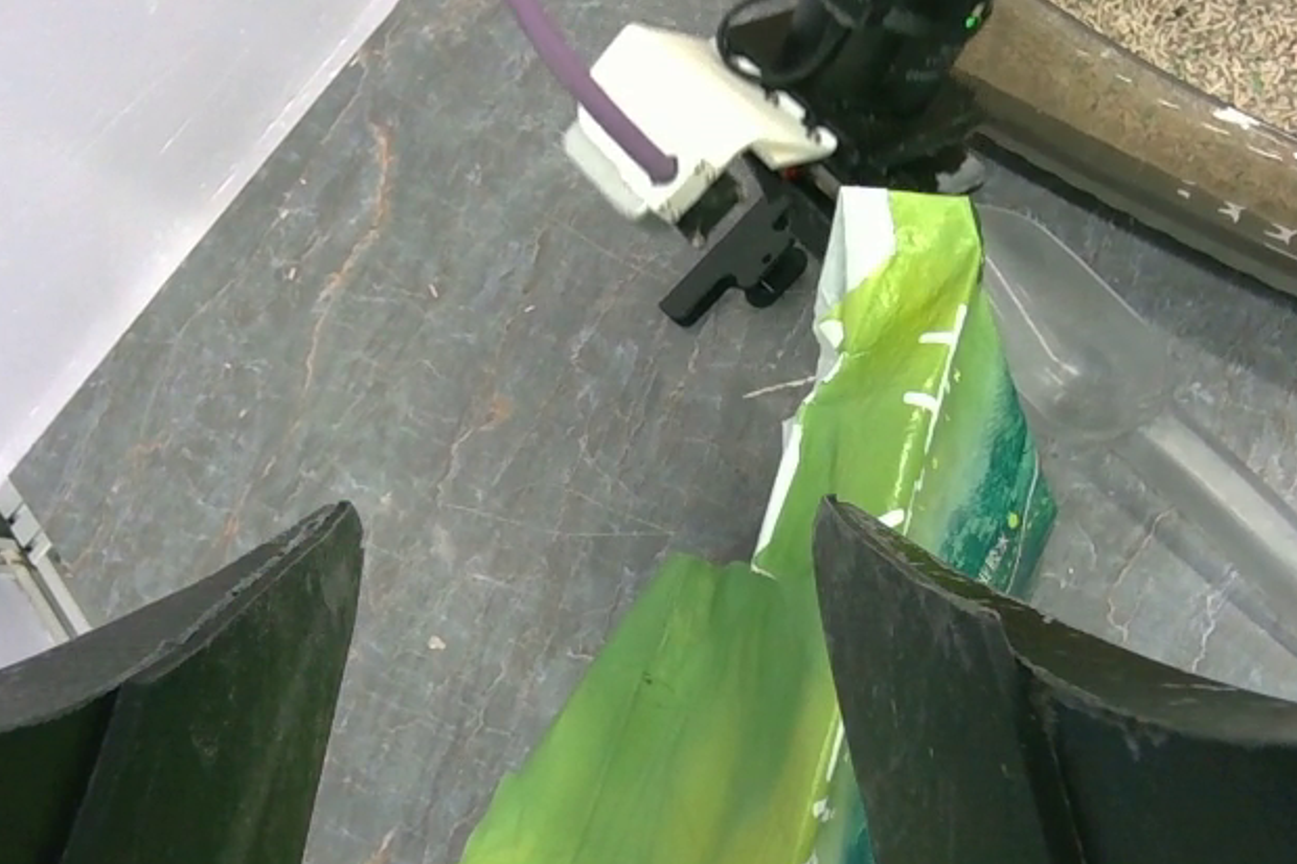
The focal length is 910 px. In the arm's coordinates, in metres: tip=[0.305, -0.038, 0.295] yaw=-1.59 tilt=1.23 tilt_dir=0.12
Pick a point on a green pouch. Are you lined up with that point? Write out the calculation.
Green pouch: pixel (678, 806)
Going straight down, the gripper lands at: (728, 591)
Offset right in the image ≈ -0.015 m
Offset up in the image ≈ -0.051 m
Image right, in the arm's axes = (cos(yaw), sin(yaw)) = (cos(-1.59), sin(-1.59)) = (-0.019, -1.000)
Image up, in the arm's axes = (-sin(yaw), cos(yaw)) = (1.000, -0.019)
Move = offset right · image right + offset up · image up = -0.015 · (-0.019, -1.000) + (-0.051) · (1.000, -0.019) = (-0.051, 0.016) m
Target = tip + move = (0.305, -0.038) + (-0.051, 0.016) = (0.254, -0.022) m
Distance to move = √((-0.051)² + 0.016²) = 0.053 m
Lined up (within 0.02 m)? 0.053 ≥ 0.02, so no
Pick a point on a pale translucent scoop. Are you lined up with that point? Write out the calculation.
Pale translucent scoop: pixel (1084, 352)
Going straight down, the gripper lands at: (728, 591)
Offset right in the image ≈ 0.116 m
Offset up in the image ≈ 0.118 m
Image right, in the arm's axes = (cos(yaw), sin(yaw)) = (cos(-1.59), sin(-1.59)) = (-0.019, -1.000)
Image up, in the arm's axes = (-sin(yaw), cos(yaw)) = (1.000, -0.019)
Move = offset right · image right + offset up · image up = 0.116 · (-0.019, -1.000) + 0.118 · (1.000, -0.019) = (0.116, -0.118) m
Target = tip + move = (0.305, -0.038) + (0.116, -0.118) = (0.421, -0.156) m
Distance to move = √(0.116² + (-0.118)²) = 0.165 m
Lined up (within 0.02 m)? 0.165 ≥ 0.02, so no
